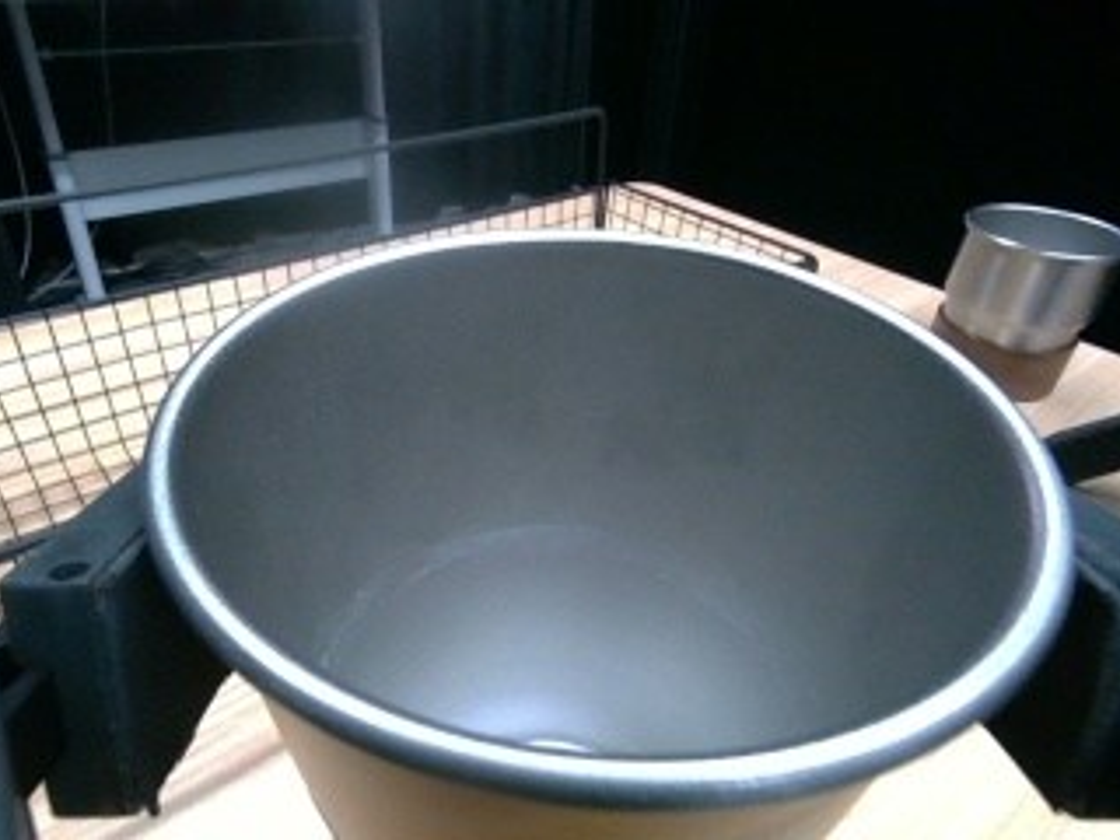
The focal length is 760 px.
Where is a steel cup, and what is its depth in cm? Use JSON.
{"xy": [610, 526], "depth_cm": 12.1}
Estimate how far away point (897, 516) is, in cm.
7.9
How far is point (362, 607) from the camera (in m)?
0.11
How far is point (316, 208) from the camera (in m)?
2.23
